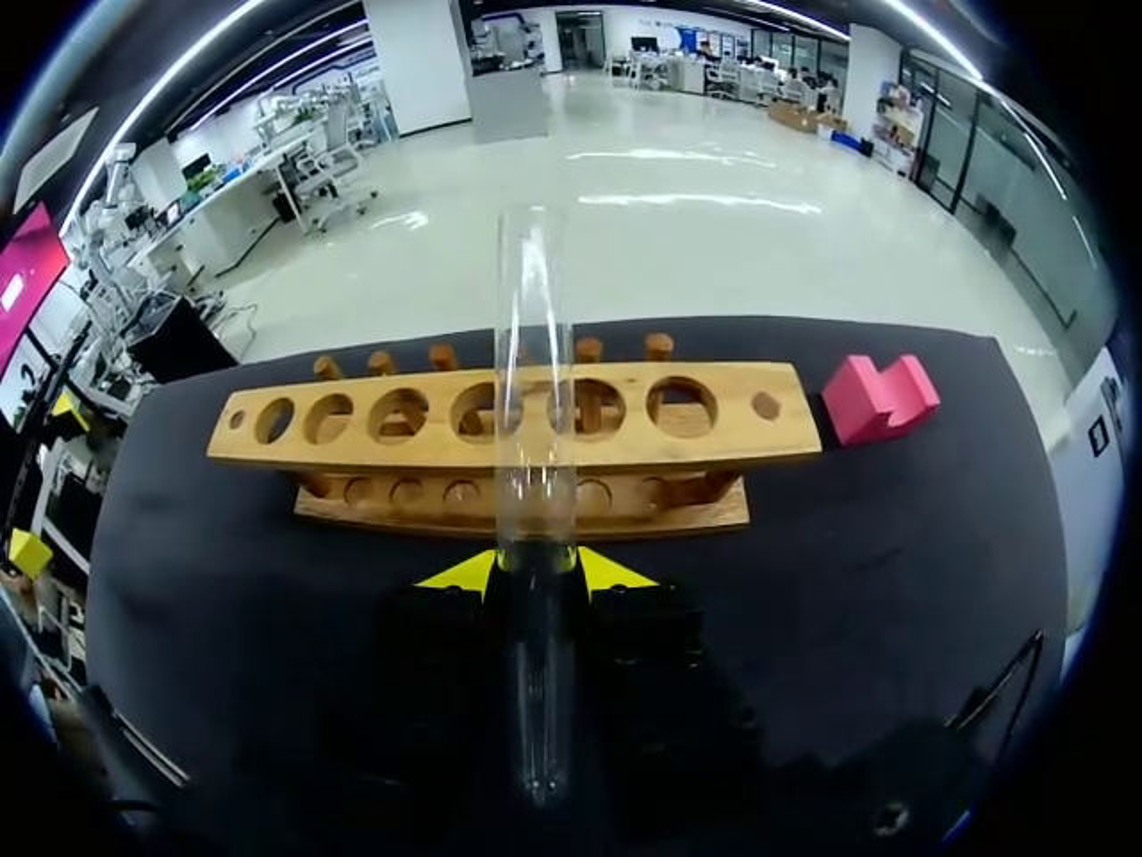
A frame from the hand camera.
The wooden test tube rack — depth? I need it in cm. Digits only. 10.1
